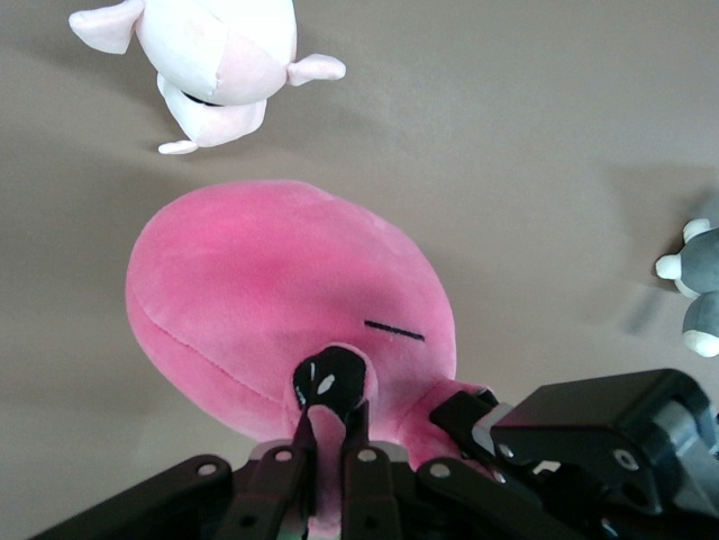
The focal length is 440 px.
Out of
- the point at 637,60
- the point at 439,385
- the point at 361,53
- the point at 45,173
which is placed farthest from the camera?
the point at 637,60

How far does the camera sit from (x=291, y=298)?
0.621ft

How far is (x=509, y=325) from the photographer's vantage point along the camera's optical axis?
63.8 cm

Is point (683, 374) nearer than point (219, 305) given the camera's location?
Yes

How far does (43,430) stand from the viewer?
0.473 meters

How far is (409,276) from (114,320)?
385 mm

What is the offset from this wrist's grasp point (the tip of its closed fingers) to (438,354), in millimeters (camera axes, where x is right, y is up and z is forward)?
(44, 27, 30)

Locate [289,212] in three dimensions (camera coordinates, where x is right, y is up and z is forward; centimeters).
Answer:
(-3.6, 3.1, 21.4)

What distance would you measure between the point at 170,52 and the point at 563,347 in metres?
0.661

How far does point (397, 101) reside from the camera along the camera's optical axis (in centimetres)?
47.4

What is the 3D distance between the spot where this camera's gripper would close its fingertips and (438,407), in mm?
49

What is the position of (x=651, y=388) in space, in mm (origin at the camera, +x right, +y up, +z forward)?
(102, -40, 152)

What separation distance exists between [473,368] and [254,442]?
324 mm

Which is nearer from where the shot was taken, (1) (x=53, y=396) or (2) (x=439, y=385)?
(2) (x=439, y=385)

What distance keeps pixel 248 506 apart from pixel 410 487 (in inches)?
1.68

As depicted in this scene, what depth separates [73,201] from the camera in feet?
1.342

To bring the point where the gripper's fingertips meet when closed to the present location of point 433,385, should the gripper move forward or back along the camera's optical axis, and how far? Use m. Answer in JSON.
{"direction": "forward", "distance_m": 0.026}

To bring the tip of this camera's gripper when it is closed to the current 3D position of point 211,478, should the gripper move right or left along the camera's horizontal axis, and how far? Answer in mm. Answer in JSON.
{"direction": "left", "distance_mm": 27}

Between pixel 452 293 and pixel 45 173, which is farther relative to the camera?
pixel 452 293

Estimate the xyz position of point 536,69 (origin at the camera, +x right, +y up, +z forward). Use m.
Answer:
(0.206, 0.244, 0.514)

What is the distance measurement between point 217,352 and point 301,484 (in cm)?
9.4

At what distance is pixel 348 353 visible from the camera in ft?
0.516

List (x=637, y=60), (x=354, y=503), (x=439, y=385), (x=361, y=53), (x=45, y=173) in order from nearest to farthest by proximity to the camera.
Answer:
1. (x=354, y=503)
2. (x=439, y=385)
3. (x=45, y=173)
4. (x=361, y=53)
5. (x=637, y=60)

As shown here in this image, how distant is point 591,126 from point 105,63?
559mm

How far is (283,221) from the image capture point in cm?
21.2

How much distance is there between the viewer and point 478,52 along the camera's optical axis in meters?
0.484

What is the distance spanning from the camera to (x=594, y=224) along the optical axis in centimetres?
62.6
